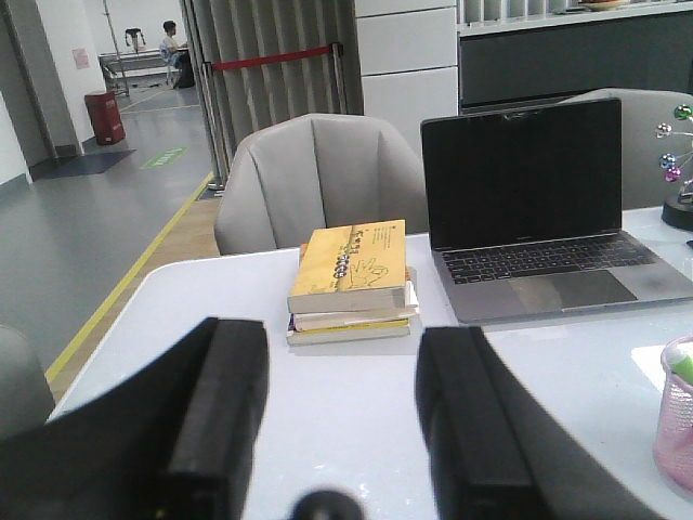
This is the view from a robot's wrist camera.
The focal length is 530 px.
1. Depth check: is the spot at column 350, row 340 in front of the spot at column 452, row 172 from the camera's point of view?
yes
2. What's the range from the camera to the spot at column 565, row 496, in metres?
0.066 meters
3. Which is closer: the spot at column 544, row 257, the spot at column 541, row 320?
the spot at column 541, row 320
4. Does the spot at column 262, row 181 lie farther from the camera than the spot at column 397, row 262?
yes
5. Checking: how far is the spot at column 350, row 340 from the spot at column 262, row 181, in metres?
0.584 meters
